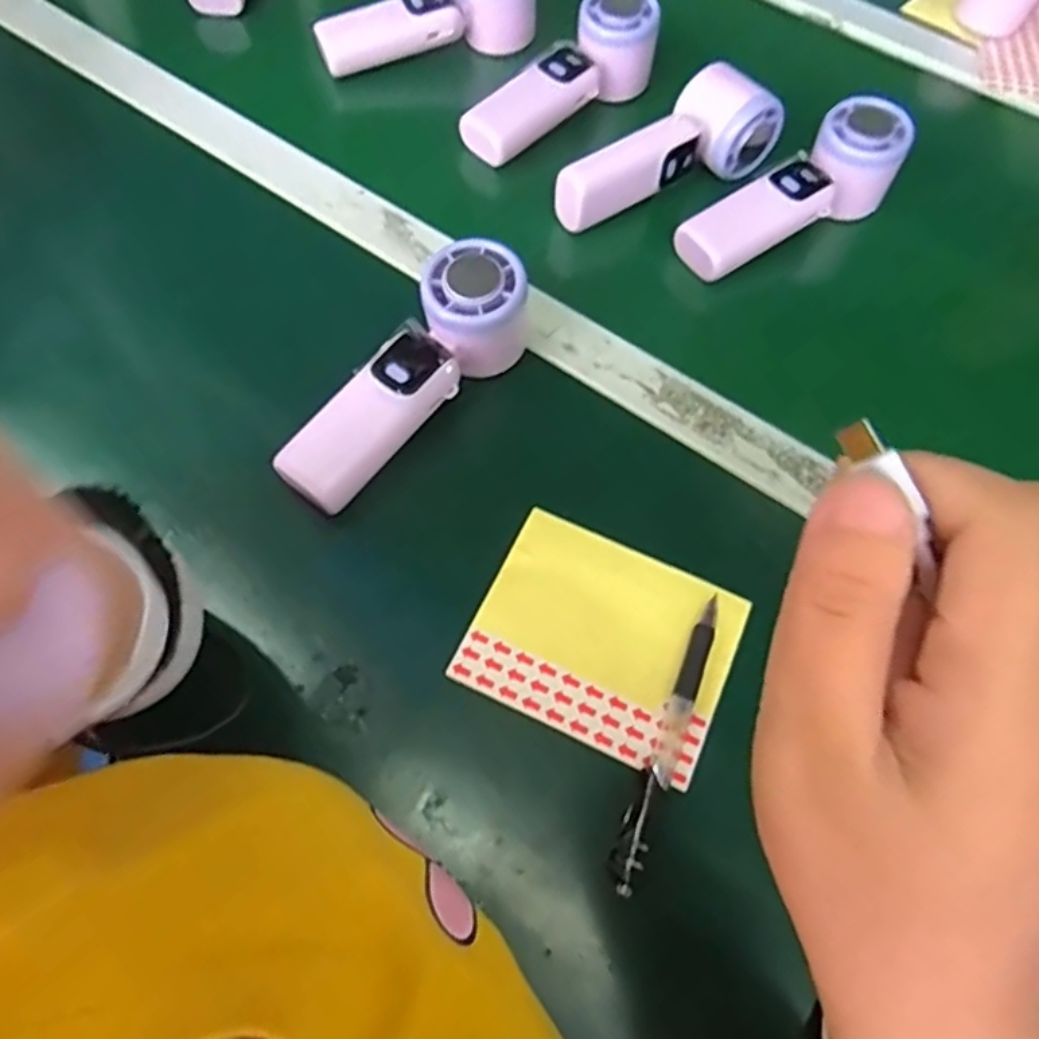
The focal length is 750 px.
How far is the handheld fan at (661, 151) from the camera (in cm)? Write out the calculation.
Edges: (570, 233), (769, 90)
Actual size: about 16.4 cm
Size in the image = sqrt((769 - 570)^2 + (233 - 90)^2) = 245 px
Depth = focal length * actual size / size in the image = 750 * 16.4 / 245 = 50.2 cm
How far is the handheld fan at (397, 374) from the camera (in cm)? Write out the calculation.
Edges: (514, 252), (315, 507)
Actual size: about 17.6 cm
Size in the image = sqrt((514 - 315)^2 + (507 - 252)^2) = 323 px
Depth = focal length * actual size / size in the image = 750 * 17.6 / 323 = 40.9 cm
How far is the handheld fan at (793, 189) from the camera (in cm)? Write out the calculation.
Edges: (698, 278), (909, 117)
Actual size: about 17.6 cm
Size in the image = sqrt((909 - 698)^2 + (278 - 117)^2) = 265 px
Depth = focal length * actual size / size in the image = 750 * 17.6 / 265 = 49.8 cm
